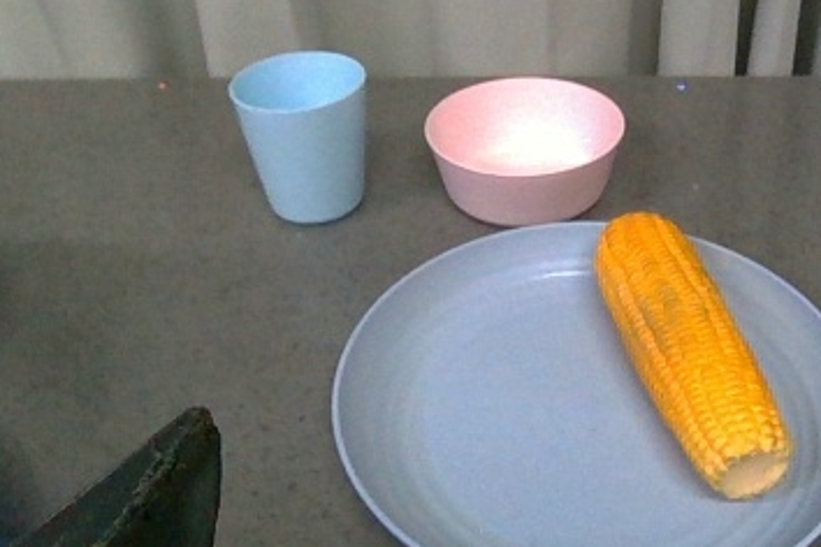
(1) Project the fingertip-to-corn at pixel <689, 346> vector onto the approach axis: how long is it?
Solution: 9.2 inches
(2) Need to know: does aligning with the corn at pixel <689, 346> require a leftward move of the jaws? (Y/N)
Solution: N
